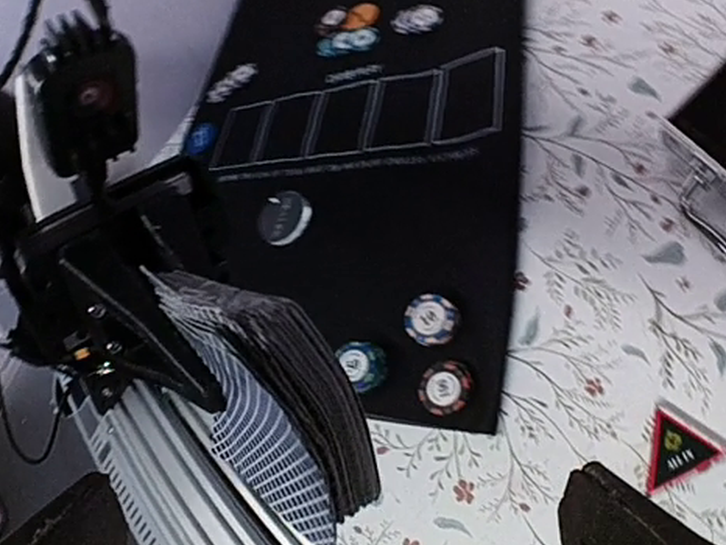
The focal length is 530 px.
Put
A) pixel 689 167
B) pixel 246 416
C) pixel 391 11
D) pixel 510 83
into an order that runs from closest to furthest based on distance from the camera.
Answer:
pixel 246 416, pixel 689 167, pixel 510 83, pixel 391 11

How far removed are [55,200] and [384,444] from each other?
32.4 cm

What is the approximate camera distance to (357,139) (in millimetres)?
550

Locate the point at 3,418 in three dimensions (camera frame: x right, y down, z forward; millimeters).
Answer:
(-569, 245, 694)

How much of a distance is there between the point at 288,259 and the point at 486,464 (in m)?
0.28

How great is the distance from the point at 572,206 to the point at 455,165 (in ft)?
0.38

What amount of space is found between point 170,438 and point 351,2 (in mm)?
584

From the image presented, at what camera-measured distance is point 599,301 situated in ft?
1.24

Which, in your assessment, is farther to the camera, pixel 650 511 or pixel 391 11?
pixel 391 11

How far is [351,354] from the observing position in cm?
43.1

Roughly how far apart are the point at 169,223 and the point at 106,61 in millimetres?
68

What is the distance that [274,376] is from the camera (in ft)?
0.38

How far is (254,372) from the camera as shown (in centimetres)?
11.7

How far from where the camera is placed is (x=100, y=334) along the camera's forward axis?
192mm

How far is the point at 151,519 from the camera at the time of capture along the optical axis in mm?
500

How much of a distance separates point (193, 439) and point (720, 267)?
50.9cm

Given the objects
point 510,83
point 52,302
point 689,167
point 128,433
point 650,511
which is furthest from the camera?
point 128,433

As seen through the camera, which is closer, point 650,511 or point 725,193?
point 650,511

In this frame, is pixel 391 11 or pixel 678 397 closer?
pixel 678 397

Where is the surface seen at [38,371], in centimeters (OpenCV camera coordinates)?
(-49.9, 16.2, 70.6)

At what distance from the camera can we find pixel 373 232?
0.50 meters

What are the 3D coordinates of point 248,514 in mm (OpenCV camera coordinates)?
(-105, 231, 461)

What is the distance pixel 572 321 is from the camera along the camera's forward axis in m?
0.38
